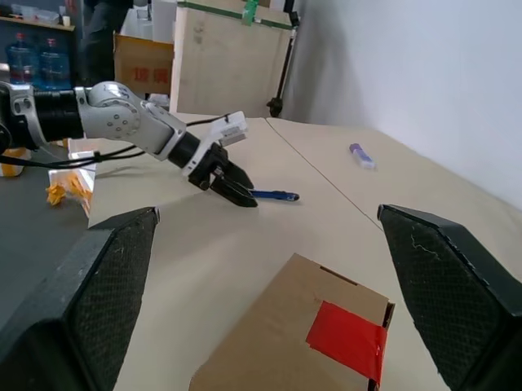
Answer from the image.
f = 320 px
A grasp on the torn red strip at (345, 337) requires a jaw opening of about 4.9 centimetres.
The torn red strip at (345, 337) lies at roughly 21.9 centimetres from the camera.
